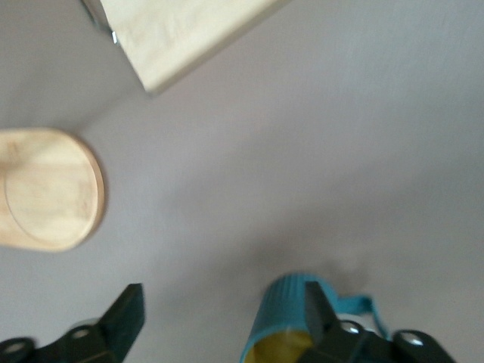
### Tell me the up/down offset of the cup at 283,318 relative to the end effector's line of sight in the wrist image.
down 3.9 cm

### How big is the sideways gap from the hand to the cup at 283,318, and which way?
right 3.9 cm

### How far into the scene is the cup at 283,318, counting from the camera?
approx. 20.4 cm

